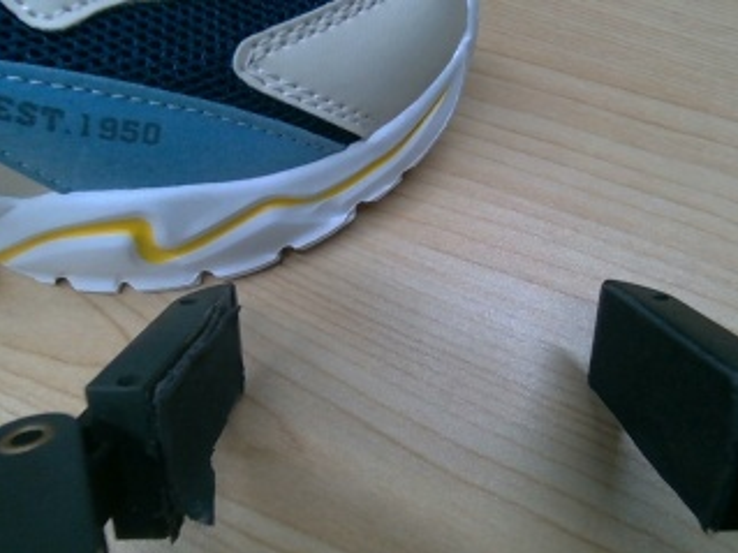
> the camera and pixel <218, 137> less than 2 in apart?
no
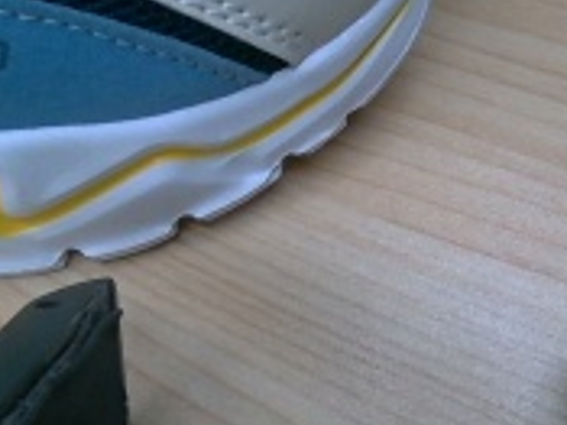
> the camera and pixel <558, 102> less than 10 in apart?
yes
